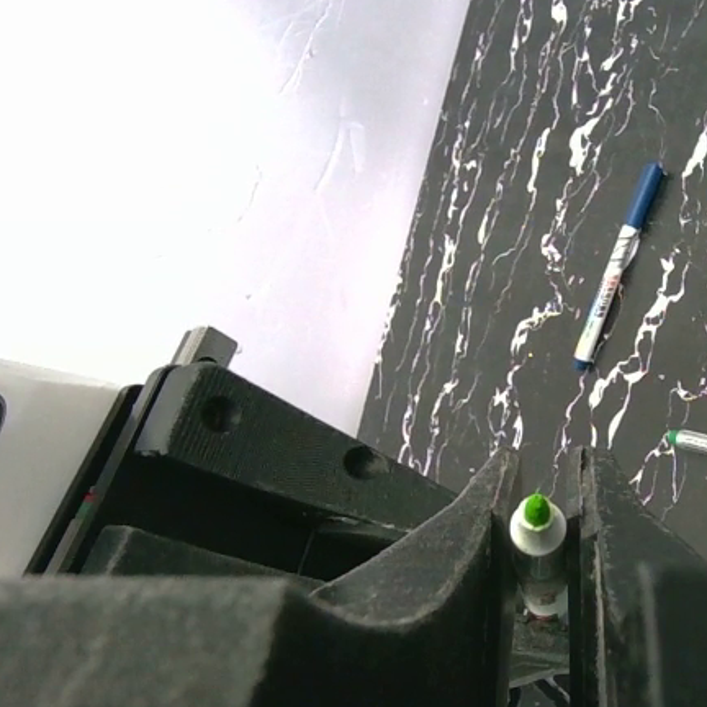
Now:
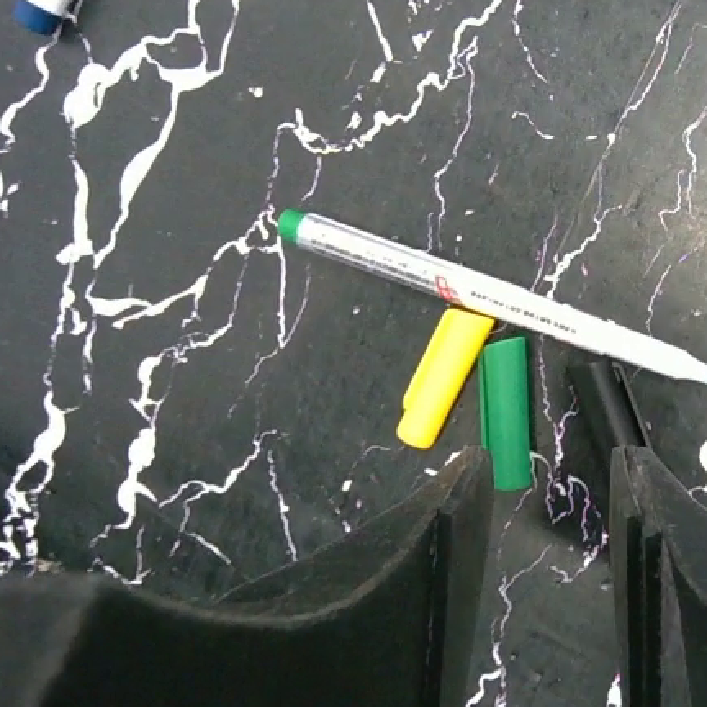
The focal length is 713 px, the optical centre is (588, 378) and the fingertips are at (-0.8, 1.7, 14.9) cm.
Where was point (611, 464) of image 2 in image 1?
out of view
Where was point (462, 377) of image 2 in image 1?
out of view
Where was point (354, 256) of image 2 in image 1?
[701, 447]
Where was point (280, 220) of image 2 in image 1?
[670, 435]
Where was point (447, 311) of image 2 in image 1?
out of view
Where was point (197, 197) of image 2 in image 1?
[638, 431]
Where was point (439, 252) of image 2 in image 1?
out of view
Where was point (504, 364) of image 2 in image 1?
out of view
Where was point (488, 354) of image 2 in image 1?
out of view
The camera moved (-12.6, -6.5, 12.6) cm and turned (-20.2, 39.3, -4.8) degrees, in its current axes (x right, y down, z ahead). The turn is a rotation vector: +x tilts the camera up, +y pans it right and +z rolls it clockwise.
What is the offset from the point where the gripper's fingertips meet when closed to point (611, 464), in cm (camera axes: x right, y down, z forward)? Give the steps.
In image 1: out of view, so can't triangulate
Depth: about 17.0 cm
Right of the camera = (x - centre x) * depth / focal length = (611 - 588) * 17.0 / 713 = 0.5 cm
Down from the camera = (y - centre y) * depth / focal length = (464 - 378) * 17.0 / 713 = 2.1 cm
From the fingertips = (right, down, depth) - fingertips = (0.5, 2.1, 17.0) - (-0.8, 1.7, 14.9) = (1.3, 0.4, 2.1) cm
Would closing now pinch that exact spot? maybe
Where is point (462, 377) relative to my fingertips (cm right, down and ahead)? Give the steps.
In image 1: out of view, so can't triangulate
Depth: about 19.8 cm
Right of the camera = (x - centre x) * depth / focal length = (462 - 588) * 19.8 / 713 = -3.5 cm
Down from the camera = (y - centre y) * depth / focal length = (377 - 378) * 19.8 / 713 = 0.0 cm
From the fingertips = (right, down, depth) - fingertips = (-3.5, 0.0, 19.8) - (-0.8, 1.7, 14.9) = (-2.7, -1.7, 4.9) cm
Would closing now pinch that exact spot? no
